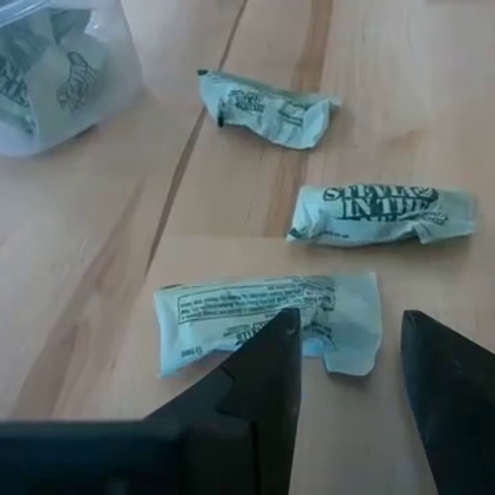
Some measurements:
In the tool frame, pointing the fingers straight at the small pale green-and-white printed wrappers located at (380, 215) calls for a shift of 0.8 cm right and 2.3 cm up.
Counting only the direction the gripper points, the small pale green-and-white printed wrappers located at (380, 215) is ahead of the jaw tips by 2.2 cm.
